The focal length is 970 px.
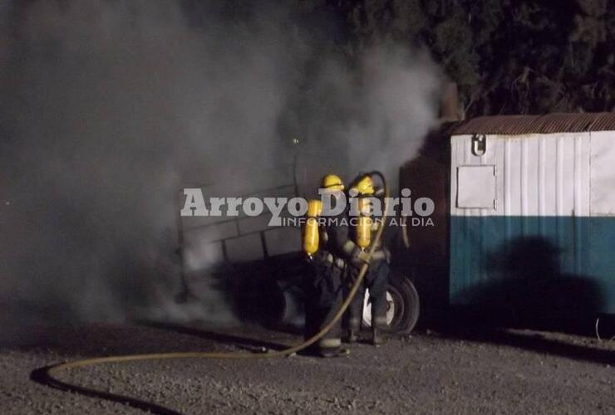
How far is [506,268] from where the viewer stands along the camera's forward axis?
11367 mm

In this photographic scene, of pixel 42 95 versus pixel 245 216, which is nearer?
pixel 245 216

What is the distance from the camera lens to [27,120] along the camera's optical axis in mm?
16312

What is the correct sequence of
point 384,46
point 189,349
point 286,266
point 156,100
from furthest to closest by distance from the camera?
point 384,46
point 156,100
point 286,266
point 189,349

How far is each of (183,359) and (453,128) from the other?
4469 millimetres

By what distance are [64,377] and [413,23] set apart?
15.6 meters

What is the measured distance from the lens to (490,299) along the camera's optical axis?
37.5 feet

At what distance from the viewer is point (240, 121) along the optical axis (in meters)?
14.6

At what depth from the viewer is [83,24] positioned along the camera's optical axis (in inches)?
619

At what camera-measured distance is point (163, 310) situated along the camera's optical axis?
13688 mm

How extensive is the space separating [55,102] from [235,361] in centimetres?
769

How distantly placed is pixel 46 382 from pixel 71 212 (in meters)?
7.52

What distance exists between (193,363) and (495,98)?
18120mm

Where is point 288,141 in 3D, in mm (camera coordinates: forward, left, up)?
(14594, 283, 999)

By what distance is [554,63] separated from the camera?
81.8 ft

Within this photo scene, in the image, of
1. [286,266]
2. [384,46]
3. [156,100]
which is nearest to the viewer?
[286,266]

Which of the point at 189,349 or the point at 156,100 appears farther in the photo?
the point at 156,100

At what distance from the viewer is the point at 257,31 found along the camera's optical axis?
17.5m

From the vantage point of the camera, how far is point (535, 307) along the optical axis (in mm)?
11180

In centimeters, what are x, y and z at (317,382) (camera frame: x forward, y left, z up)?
(875, -9, -159)

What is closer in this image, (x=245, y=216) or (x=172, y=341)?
(x=172, y=341)

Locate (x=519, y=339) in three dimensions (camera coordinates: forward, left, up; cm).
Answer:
(1133, -249, -156)

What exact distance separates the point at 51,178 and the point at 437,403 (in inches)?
385
